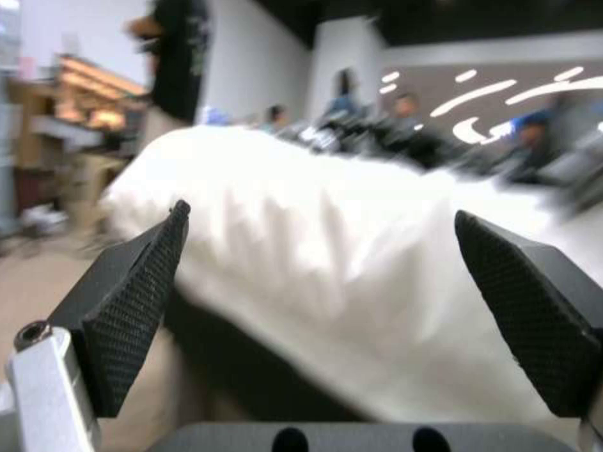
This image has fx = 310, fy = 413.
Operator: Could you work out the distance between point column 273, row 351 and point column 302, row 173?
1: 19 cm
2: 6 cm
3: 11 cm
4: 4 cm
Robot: 1
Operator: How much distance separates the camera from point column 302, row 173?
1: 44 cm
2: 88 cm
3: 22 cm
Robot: 1
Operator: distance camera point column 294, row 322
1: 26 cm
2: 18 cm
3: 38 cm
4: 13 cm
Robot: 3
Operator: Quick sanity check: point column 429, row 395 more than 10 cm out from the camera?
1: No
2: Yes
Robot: 2
